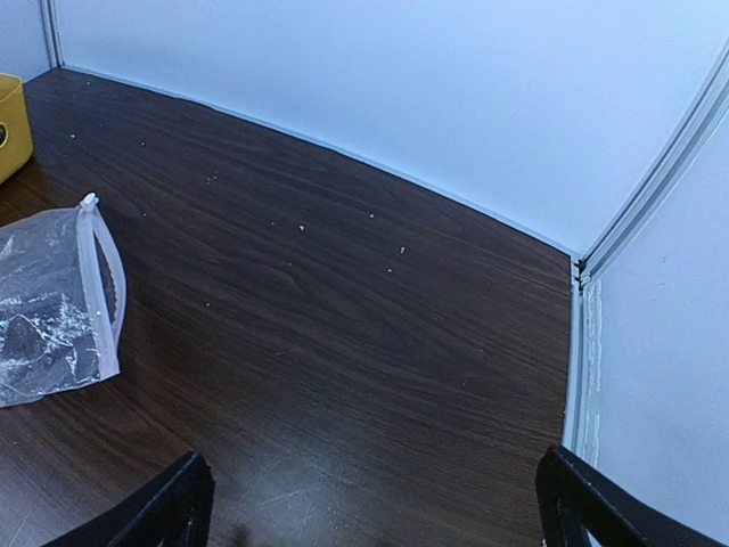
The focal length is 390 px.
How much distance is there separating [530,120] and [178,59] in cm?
56.0

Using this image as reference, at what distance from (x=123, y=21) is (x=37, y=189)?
383 mm

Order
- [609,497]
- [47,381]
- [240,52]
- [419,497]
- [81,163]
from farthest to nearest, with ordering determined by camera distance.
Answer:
[240,52], [81,163], [419,497], [47,381], [609,497]

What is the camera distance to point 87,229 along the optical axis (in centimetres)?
26.9

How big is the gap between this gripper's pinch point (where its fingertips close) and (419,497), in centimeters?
21.0

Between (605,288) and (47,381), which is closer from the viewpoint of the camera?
(47,381)

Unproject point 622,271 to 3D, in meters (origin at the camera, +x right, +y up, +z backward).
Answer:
(0.330, -0.001, -0.432)

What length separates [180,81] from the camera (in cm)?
55.8

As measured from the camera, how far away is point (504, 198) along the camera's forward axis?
0.51 metres

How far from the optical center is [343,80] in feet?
1.56

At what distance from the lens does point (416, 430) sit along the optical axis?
298 millimetres

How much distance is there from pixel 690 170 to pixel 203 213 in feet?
1.87

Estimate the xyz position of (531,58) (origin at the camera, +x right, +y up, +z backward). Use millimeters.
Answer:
(187, 246, -375)

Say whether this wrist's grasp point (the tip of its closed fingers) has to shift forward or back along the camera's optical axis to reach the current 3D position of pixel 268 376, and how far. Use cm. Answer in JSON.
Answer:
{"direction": "forward", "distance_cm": 20.9}

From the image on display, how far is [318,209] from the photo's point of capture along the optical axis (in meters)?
0.44

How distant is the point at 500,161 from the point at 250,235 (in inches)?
12.86

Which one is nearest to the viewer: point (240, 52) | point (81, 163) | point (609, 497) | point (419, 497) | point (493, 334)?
point (609, 497)

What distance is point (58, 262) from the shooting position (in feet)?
0.97

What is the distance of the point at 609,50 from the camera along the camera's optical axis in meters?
0.33

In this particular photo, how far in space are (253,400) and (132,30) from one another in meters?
0.68

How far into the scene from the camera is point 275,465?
25.6 centimetres

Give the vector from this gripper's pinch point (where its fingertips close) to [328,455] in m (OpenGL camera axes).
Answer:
(-0.033, -0.085, -0.178)

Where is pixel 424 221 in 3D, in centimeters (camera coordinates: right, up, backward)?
(6.6, 6.0, -46.5)

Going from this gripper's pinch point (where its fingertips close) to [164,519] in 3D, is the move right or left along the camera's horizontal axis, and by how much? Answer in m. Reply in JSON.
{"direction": "left", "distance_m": 0.048}

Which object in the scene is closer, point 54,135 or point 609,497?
point 609,497

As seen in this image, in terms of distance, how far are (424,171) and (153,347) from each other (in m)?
0.41

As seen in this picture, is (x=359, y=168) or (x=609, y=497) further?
(x=359, y=168)
